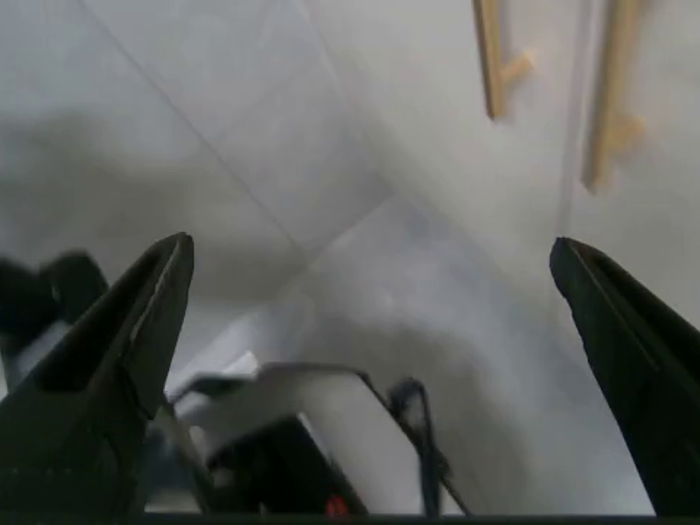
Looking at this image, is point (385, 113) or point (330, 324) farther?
point (330, 324)

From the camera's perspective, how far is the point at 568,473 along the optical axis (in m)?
0.701

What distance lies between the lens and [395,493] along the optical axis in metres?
0.583

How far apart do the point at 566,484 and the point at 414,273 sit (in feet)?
1.378

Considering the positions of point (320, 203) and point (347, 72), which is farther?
point (320, 203)

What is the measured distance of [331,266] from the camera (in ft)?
3.230

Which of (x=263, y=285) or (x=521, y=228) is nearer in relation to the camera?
(x=521, y=228)

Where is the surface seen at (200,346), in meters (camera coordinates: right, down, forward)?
(-0.318, 0.178, 1.007)

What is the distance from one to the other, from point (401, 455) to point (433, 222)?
461mm

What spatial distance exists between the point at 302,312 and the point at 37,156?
0.543m

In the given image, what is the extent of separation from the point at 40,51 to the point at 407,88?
39.4 cm

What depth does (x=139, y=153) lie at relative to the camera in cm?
63.8

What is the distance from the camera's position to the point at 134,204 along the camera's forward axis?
0.693m

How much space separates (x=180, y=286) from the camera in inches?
4.52

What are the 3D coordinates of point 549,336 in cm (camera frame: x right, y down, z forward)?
(32.4, 12.0, 77.7)

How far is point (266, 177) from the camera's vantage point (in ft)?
2.571

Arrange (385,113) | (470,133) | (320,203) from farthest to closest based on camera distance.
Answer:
(320,203) → (385,113) → (470,133)

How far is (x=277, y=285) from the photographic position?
1001 millimetres

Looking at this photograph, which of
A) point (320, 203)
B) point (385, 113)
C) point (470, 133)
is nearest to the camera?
point (470, 133)

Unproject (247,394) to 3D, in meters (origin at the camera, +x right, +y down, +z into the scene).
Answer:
(-0.151, 0.194, 0.698)

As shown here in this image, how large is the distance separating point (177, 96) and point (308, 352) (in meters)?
0.525

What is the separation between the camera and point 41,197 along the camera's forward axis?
0.613 meters

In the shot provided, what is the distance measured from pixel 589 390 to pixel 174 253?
771 mm
